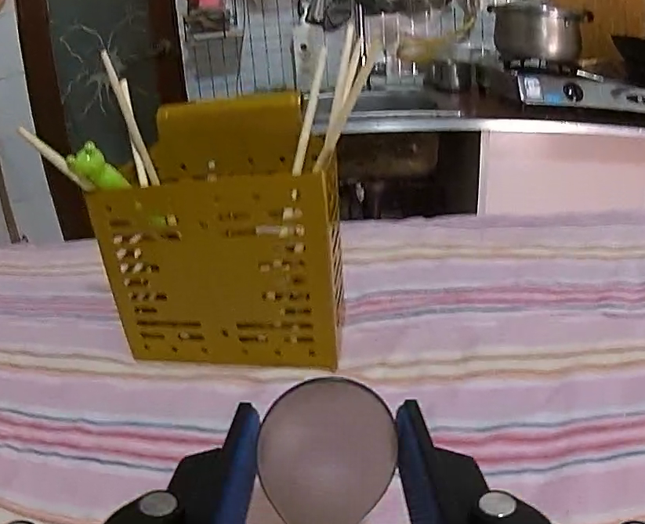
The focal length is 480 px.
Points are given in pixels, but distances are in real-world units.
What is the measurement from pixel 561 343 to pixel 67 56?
1.78 metres

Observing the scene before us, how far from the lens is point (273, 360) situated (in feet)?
1.03

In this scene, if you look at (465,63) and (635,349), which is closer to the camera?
(635,349)

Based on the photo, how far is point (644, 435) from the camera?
8.61 inches

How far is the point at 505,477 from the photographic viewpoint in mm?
216

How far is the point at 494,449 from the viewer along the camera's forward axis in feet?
0.76

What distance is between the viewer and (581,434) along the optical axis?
231 mm

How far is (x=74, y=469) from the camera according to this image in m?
0.24

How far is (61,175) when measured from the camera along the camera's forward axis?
1.68 meters

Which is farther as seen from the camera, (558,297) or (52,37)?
(52,37)

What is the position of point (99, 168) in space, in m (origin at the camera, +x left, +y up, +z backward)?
(0.134, 0.057, -0.266)

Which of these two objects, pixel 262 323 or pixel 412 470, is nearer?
pixel 412 470

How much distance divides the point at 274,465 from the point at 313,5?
1.45 meters

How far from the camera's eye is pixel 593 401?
25.1 cm

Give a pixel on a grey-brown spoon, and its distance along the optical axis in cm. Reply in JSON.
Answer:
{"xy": [327, 446], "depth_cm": 11.1}

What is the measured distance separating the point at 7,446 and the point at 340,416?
263 mm

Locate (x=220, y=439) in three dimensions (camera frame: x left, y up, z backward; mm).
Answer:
(58, -101, -257)

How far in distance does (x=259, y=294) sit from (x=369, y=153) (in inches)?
34.47
